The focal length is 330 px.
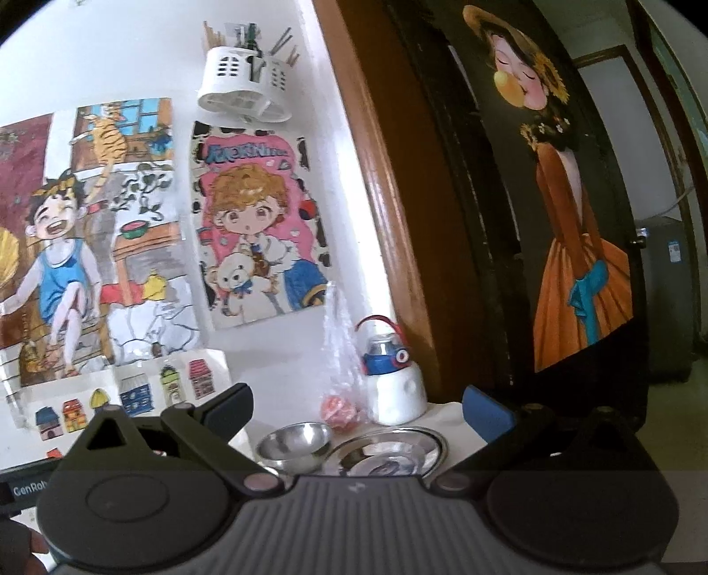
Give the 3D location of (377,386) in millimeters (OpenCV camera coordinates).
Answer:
(33, 138, 558)

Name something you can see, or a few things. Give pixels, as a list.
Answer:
- white water bottle (394, 381)

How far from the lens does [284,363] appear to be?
587 millimetres

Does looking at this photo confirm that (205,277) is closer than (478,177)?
Yes

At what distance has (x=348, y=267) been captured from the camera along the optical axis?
0.70 metres

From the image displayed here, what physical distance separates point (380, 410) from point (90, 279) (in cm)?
53.6

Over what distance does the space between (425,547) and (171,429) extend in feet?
0.22

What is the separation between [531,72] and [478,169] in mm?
568

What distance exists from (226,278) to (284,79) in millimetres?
429

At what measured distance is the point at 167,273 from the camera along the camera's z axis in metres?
0.46

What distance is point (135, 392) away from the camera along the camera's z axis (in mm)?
412

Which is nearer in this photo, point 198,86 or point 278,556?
point 278,556

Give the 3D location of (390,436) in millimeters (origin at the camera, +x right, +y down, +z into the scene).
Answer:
(50, 199, 477)

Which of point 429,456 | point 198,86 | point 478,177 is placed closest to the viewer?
point 429,456

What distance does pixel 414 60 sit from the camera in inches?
27.47

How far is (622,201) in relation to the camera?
913 millimetres

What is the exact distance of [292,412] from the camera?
58.5 cm

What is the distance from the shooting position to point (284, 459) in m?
0.47
